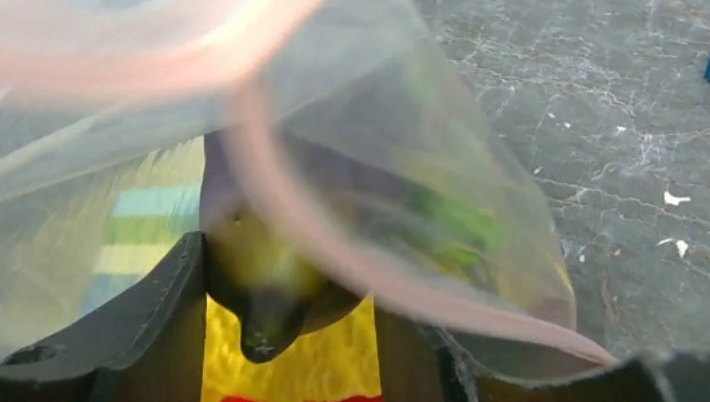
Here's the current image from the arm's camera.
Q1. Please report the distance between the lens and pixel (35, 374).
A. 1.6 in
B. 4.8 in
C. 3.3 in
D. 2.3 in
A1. D

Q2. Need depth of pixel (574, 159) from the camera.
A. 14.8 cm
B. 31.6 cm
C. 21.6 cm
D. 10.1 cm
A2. B

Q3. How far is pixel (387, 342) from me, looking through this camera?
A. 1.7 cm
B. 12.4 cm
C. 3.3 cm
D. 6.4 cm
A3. B

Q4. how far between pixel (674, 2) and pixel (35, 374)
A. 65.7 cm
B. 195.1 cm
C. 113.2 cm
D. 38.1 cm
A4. D

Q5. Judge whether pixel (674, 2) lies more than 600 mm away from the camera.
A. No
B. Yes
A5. A

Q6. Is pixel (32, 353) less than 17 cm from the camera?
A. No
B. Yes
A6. B

